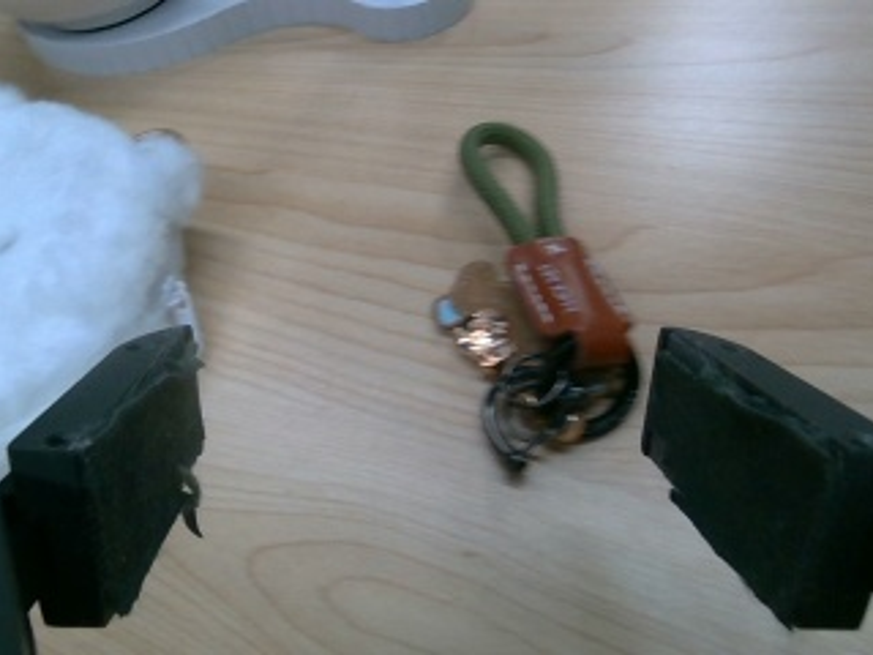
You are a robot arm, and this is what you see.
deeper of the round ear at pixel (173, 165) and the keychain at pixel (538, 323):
The round ear
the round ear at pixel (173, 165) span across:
16 millimeters
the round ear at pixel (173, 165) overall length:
30 millimeters
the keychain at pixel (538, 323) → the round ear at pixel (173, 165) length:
121 millimeters
